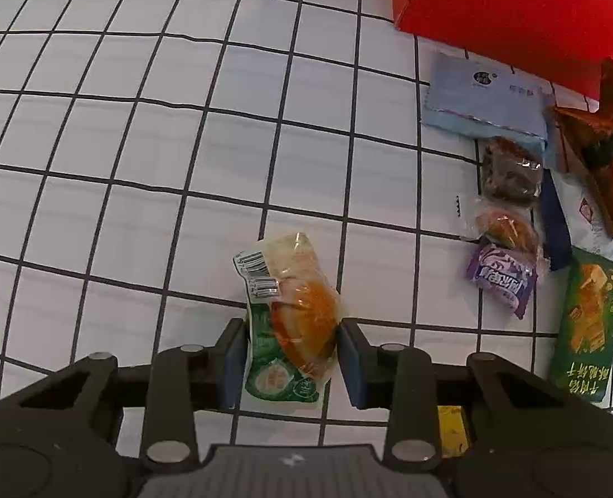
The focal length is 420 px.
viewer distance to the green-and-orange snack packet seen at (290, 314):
14 centimeters.
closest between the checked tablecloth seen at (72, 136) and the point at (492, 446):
The point at (492, 446).
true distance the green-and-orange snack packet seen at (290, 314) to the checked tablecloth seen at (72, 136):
15 centimeters.
